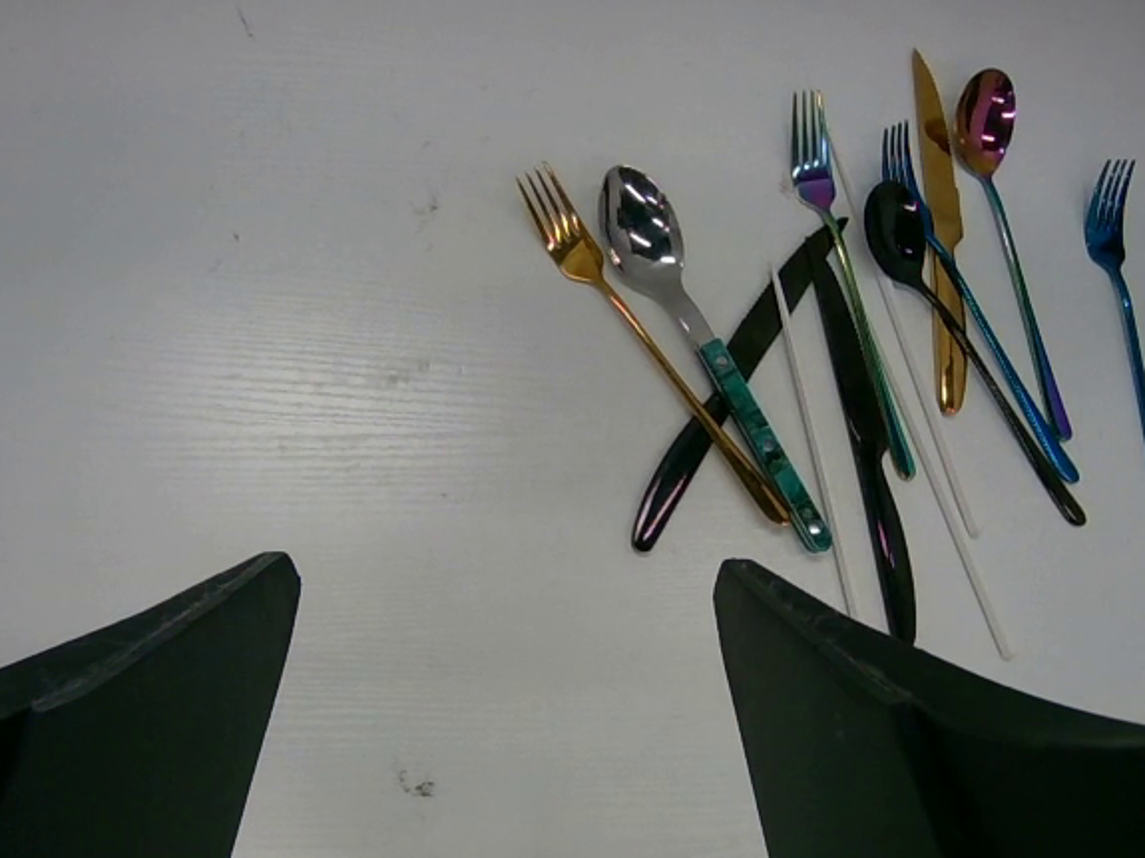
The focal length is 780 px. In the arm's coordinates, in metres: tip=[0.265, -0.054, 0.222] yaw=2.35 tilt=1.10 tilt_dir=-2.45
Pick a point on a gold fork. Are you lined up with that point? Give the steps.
Gold fork: pixel (592, 263)
Where the gripper would land if lowered vertically: (443, 617)
Offset right in the picture ≈ 0.067 m
Offset up in the picture ≈ 0.173 m
Picture right, in the arm's axes = (cos(yaw), sin(yaw)) = (cos(2.35), sin(2.35)) = (-0.703, 0.711)
Picture up, in the arm's axes = (-sin(yaw), cos(yaw)) = (-0.711, -0.703)
Move = offset right × picture right + offset up × picture up = 0.067 × (-0.703, 0.711) + 0.173 × (-0.711, -0.703) = (-0.170, -0.074) m
Goal = tip + move = (0.265, -0.054) + (-0.170, -0.074) = (0.095, -0.128) m
Length of the move = √((-0.170)² + (-0.074)²) = 0.185 m
Lined up (within 0.02 m)? 0.185 ≥ 0.02, so no
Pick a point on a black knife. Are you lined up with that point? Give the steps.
Black knife: pixel (865, 442)
Where the gripper would land if lowered vertically: (443, 617)
Offset right in the picture ≈ 0.208 m
Offset up in the picture ≈ 0.090 m
Picture right, in the arm's axes = (cos(yaw), sin(yaw)) = (cos(2.35), sin(2.35)) = (-0.703, 0.711)
Picture up, in the arm's axes = (-sin(yaw), cos(yaw)) = (-0.711, -0.703)
Move = offset right × picture right + offset up × picture up = 0.208 × (-0.703, 0.711) + 0.090 × (-0.711, -0.703) = (-0.210, 0.085) m
Goal = tip + move = (0.265, -0.054) + (-0.210, 0.085) = (0.055, 0.031) m
Length of the move = √((-0.210)² + 0.085²) = 0.227 m
Lined up (within 0.02 m)? 0.227 ≥ 0.02, so no
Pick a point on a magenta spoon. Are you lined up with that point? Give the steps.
Magenta spoon: pixel (984, 114)
Where the gripper would land if lowered vertically: (443, 617)
Offset right in the picture ≈ 0.283 m
Offset up in the picture ≈ 0.273 m
Picture right, in the arm's axes = (cos(yaw), sin(yaw)) = (cos(2.35), sin(2.35)) = (-0.703, 0.711)
Picture up, in the arm's axes = (-sin(yaw), cos(yaw)) = (-0.711, -0.703)
Move = offset right × picture right + offset up × picture up = 0.283 × (-0.703, 0.711) + 0.273 × (-0.711, -0.703) = (-0.393, 0.009) m
Goal = tip + move = (0.265, -0.054) + (-0.393, 0.009) = (-0.128, -0.045) m
Length of the move = √((-0.393)² + 0.009²) = 0.393 m
Lined up (within 0.02 m)? 0.393 ≥ 0.02, so no
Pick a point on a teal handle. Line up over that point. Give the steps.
Teal handle: pixel (745, 409)
Where the gripper would land if lowered vertically: (443, 617)
Offset right in the picture ≈ 0.139 m
Offset up in the picture ≈ 0.100 m
Picture right, in the arm's axes = (cos(yaw), sin(yaw)) = (cos(2.35), sin(2.35)) = (-0.703, 0.711)
Picture up, in the arm's axes = (-sin(yaw), cos(yaw)) = (-0.711, -0.703)
Move = offset right × picture right + offset up × picture up = 0.139 × (-0.703, 0.711) + 0.100 × (-0.711, -0.703) = (-0.169, 0.029) m
Goal = tip + move = (0.265, -0.054) + (-0.169, 0.029) = (0.096, -0.025) m
Length of the move = √((-0.169)² + 0.029²) = 0.171 m
Lined up before the move (within 0.02 m)? 0.171 ≥ 0.02, so no
